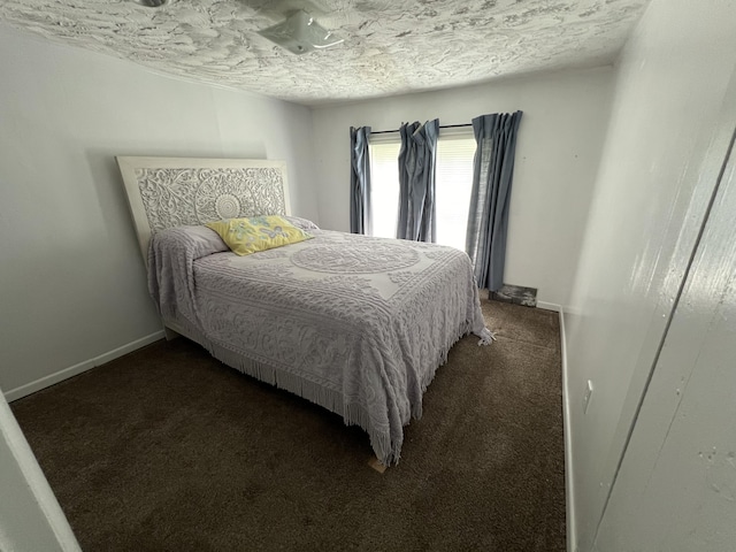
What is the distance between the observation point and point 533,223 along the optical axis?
2.83 metres

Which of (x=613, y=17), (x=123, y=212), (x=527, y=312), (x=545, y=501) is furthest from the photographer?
(x=527, y=312)

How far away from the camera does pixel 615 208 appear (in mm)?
1361

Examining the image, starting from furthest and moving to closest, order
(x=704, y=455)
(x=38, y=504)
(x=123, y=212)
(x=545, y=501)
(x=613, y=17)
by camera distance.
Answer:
1. (x=123, y=212)
2. (x=613, y=17)
3. (x=545, y=501)
4. (x=704, y=455)
5. (x=38, y=504)

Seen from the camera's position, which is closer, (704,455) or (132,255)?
(704,455)

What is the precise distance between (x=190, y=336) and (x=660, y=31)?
3073mm

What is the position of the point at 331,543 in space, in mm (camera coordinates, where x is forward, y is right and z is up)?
(1104, -138, -1016)

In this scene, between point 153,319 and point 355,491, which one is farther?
point 153,319

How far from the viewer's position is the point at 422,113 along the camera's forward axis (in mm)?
3055

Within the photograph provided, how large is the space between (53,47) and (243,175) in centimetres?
133

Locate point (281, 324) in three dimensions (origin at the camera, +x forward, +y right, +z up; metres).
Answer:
(1.56, -0.46, -0.26)

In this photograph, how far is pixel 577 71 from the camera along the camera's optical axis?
7.76 feet

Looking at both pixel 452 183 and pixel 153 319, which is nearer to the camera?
pixel 153 319

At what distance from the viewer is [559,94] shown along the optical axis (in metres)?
2.47

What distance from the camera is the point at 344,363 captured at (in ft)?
4.50

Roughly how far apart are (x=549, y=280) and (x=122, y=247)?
12.2ft

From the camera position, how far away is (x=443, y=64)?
220 centimetres

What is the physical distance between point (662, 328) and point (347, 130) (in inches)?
140

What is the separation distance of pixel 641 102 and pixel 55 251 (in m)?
3.30

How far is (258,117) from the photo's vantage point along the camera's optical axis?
119 inches

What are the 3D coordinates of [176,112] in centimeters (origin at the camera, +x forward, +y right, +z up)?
(239, -157, 135)

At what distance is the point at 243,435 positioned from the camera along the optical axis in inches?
61.4

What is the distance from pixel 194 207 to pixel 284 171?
110 cm
